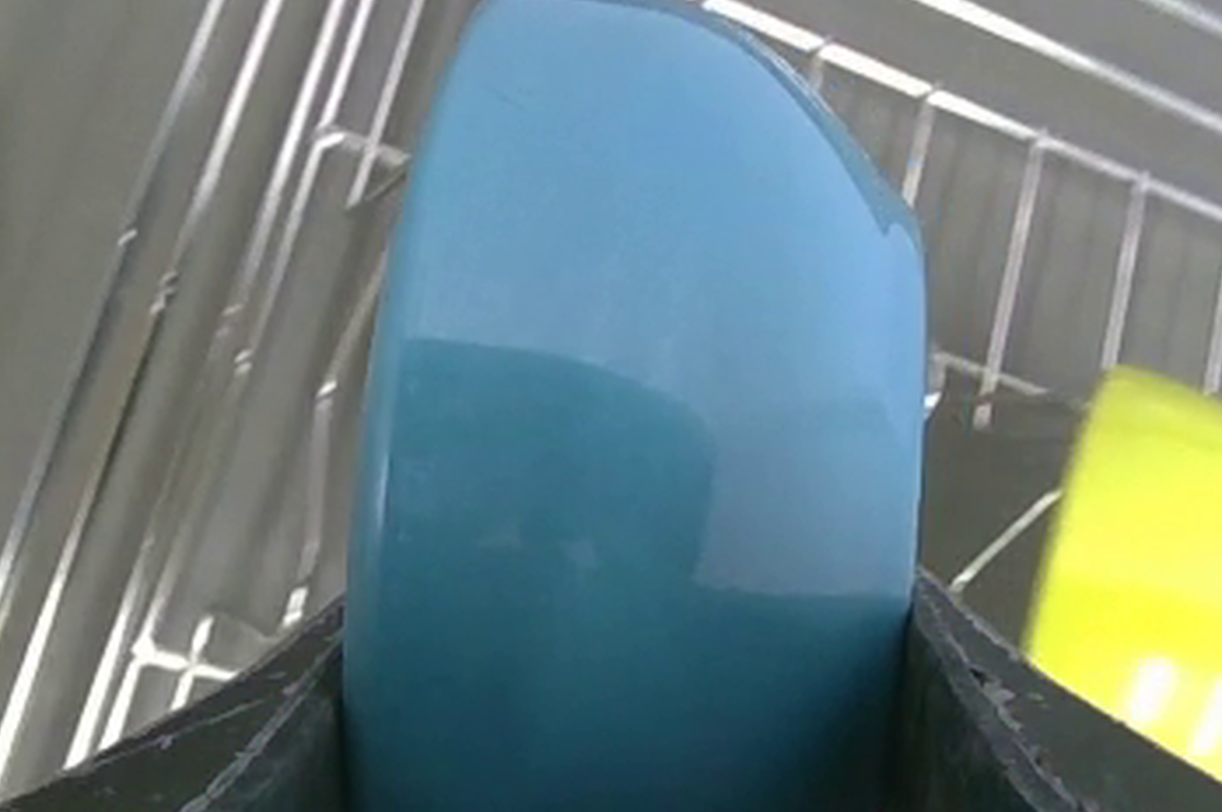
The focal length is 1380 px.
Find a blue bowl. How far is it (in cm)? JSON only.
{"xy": [632, 547], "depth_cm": 10.8}
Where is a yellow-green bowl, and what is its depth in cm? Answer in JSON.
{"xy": [1209, 603], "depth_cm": 23.6}
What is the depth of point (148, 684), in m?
0.282
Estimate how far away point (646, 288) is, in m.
0.110
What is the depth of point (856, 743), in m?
0.120
